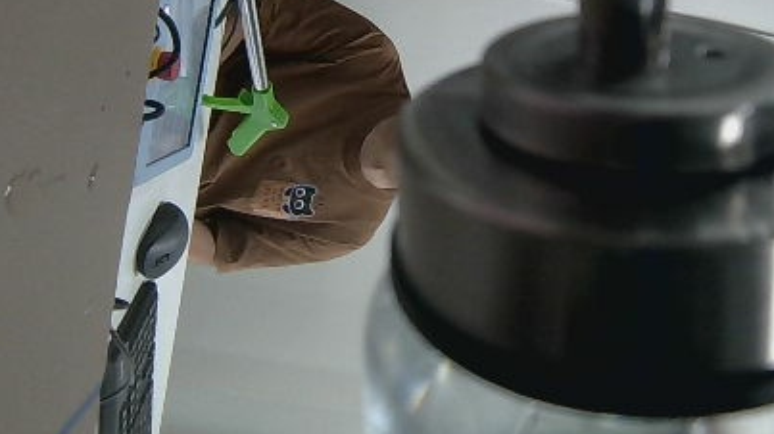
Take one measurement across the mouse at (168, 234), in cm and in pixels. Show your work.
Real size: about 8.8 cm
Opposite edges: (146, 275), (181, 210)
Size in the image = sqrt((181 - 146)^2 + (275 - 210)^2) = 74 px
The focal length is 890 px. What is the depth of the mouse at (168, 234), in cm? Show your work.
Distance from the camera = focal length * real size / size in the image = 890 * 8.8 / 74 = 105.8 cm
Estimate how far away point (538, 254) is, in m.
0.195
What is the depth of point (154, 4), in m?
0.569
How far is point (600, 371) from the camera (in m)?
0.198
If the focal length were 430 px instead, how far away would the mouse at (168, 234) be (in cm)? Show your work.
Distance from the camera = focal length * real size / size in the image = 430 * 8.8 / 74 = 51.1 cm
